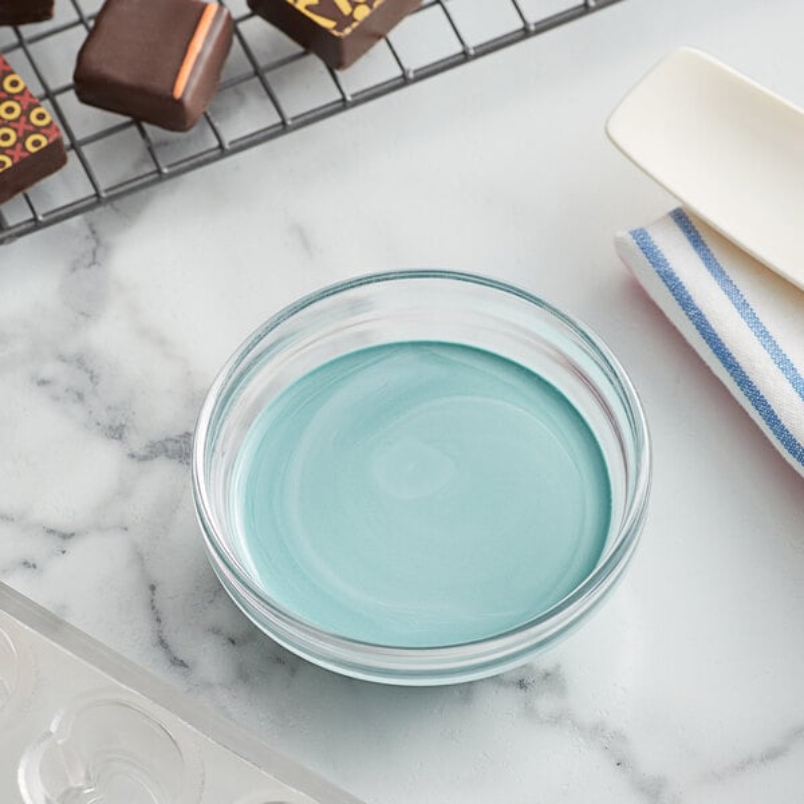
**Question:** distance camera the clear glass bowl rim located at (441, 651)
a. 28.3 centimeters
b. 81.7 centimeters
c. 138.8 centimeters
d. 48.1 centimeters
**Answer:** d. 48.1 centimeters

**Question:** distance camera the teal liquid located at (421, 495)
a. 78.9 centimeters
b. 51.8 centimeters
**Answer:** b. 51.8 centimeters

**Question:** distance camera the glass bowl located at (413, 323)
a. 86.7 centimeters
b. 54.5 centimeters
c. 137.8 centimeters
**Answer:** b. 54.5 centimeters

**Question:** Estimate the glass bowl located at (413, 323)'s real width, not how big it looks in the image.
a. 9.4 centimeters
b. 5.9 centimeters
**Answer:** a. 9.4 centimeters

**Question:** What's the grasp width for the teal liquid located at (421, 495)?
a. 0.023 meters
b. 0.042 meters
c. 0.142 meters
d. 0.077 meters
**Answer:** d. 0.077 meters

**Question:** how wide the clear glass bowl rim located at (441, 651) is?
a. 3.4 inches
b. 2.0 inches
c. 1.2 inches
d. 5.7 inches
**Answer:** a. 3.4 inches

